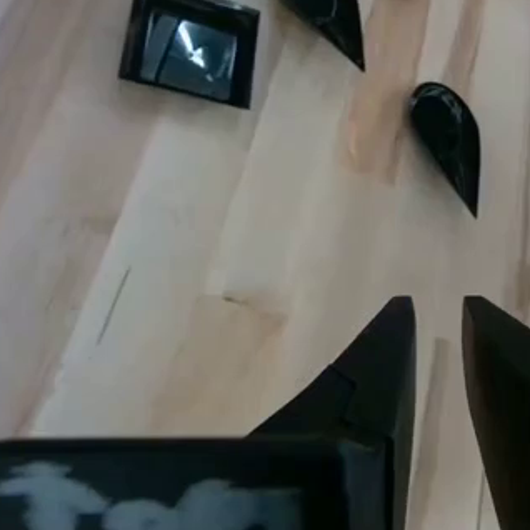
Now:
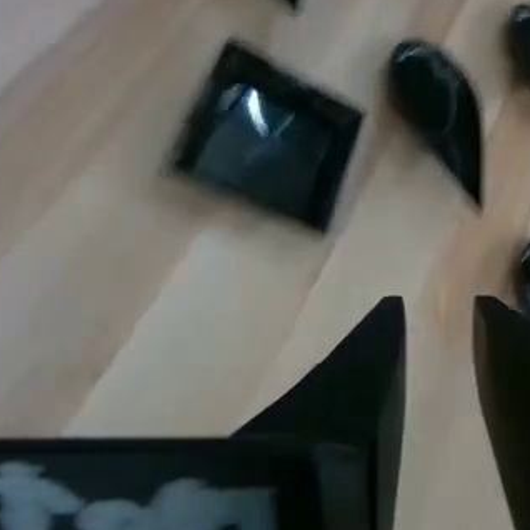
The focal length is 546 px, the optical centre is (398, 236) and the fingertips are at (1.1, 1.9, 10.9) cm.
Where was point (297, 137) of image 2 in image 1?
[210, 41]
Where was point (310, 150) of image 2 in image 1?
[223, 50]
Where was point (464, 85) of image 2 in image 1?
out of view
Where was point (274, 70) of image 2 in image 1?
out of view
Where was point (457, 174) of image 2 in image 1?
[344, 50]
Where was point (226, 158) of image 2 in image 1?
[161, 66]
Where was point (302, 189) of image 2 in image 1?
[223, 80]
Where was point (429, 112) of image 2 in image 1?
[314, 4]
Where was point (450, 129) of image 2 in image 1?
[334, 14]
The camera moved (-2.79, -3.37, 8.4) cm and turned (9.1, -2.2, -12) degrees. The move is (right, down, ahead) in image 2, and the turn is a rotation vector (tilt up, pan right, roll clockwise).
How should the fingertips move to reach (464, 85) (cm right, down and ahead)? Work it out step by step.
Same point in image 1: out of view, so can't triangulate
Estimated depth ≈ 26.8 cm
Right of the camera = (x − centre x) × depth / focal length = (464 − 398) × 26.8 / 546 = 3.2 cm
Down from the camera = (y − centre y) × depth / focal length = (85 − 236) × 26.8 / 546 = -7.4 cm
Offset = (right, down, depth) − fingertips = (3.2, -7.4, 26.8) − (1.1, 1.9, 10.9) = (2.1, -9.3, 15.9) cm
Between the fingers? no
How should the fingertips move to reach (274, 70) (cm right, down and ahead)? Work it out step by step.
Same point in image 1: out of view, so can't triangulate
Estimated depth ≈ 21.5 cm
Right of the camera = (x − centre x) × depth / focal length = (274 − 398) × 21.5 / 546 = -4.9 cm
Down from the camera = (y − centre y) × depth / focal length = (70 − 236) × 21.5 / 546 = -6.5 cm
Offset = (right, down, depth) − fingertips = (-4.9, -6.5, 21.5) − (1.1, 1.9, 10.9) = (-6.0, -8.4, 10.6) cm
Between the fingers? no
